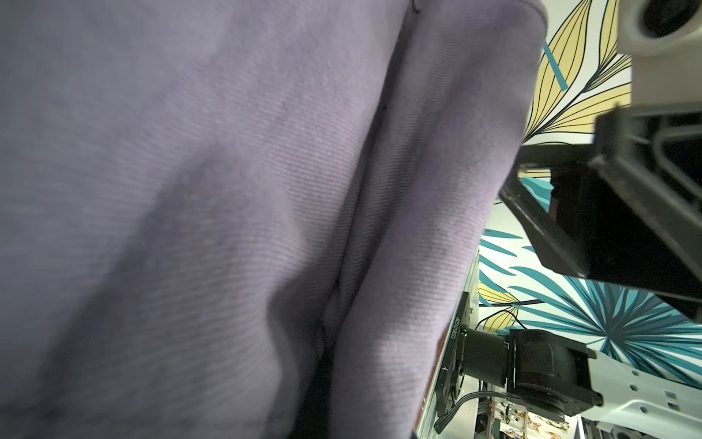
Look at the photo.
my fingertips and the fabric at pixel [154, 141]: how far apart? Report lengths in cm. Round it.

9 cm

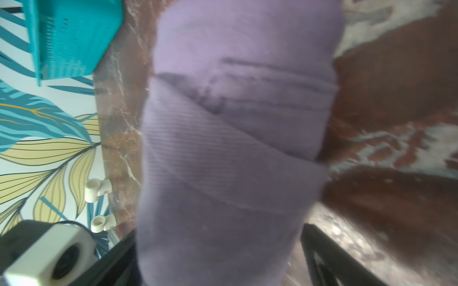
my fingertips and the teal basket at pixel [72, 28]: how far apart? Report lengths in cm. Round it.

36 cm

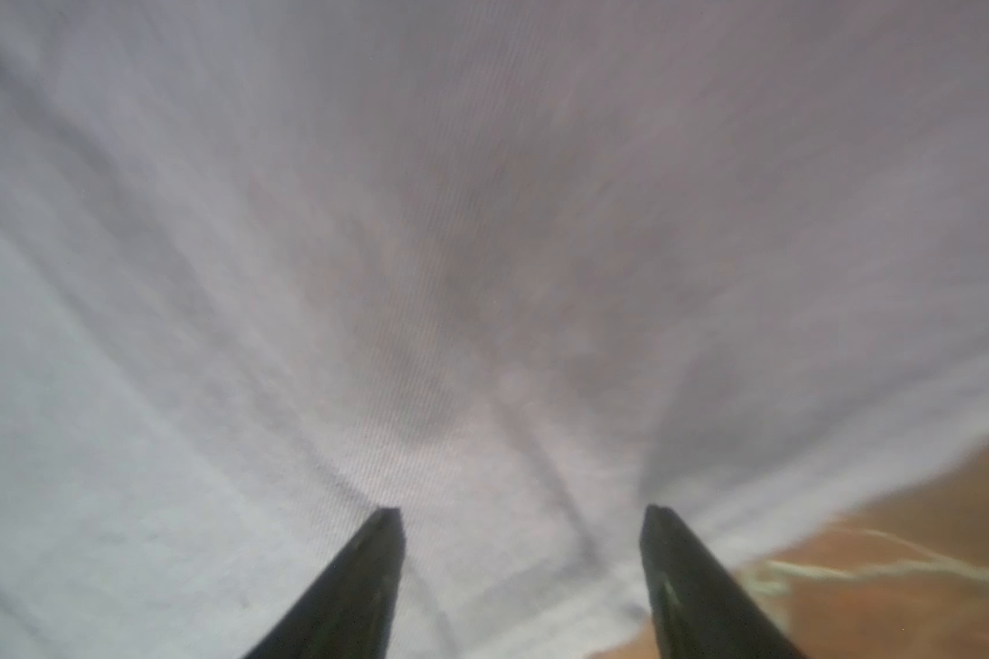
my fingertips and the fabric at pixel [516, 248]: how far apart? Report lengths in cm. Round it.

6 cm

